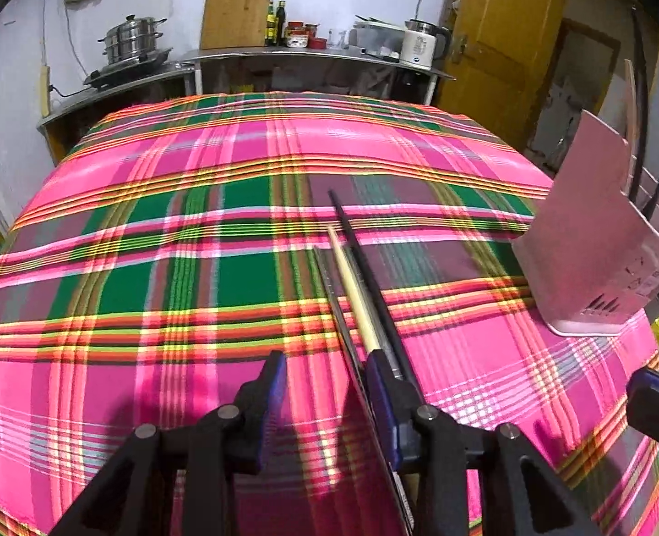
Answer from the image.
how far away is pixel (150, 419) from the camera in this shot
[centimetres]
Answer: 9.5
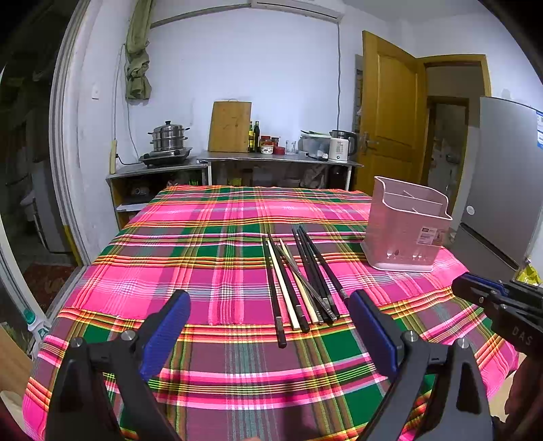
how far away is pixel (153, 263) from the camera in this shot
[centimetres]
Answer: 30.0
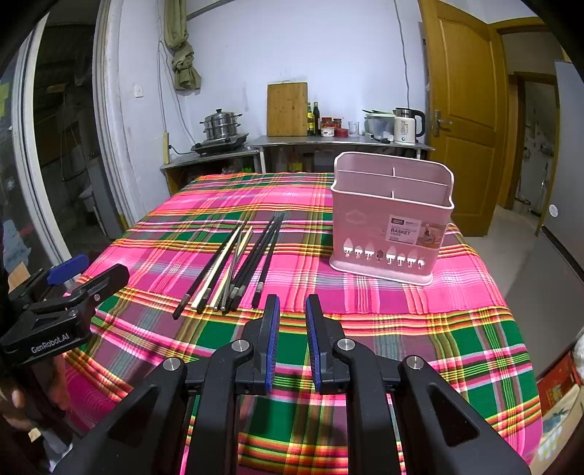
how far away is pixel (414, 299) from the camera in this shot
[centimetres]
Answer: 23.4
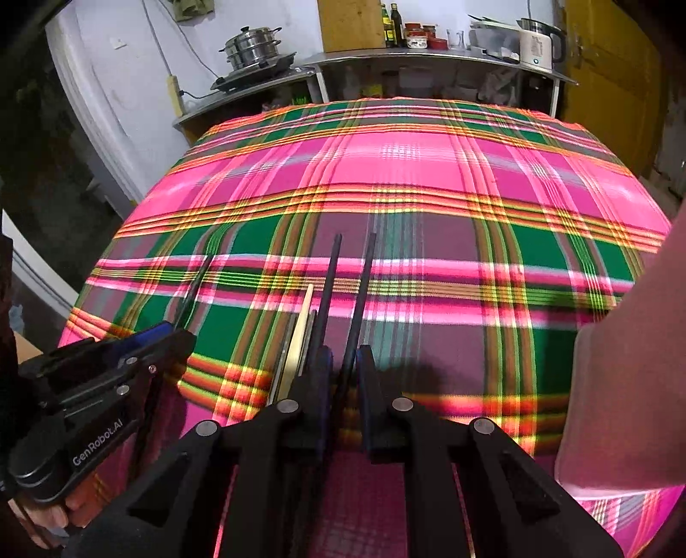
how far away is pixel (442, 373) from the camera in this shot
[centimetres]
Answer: 11.3
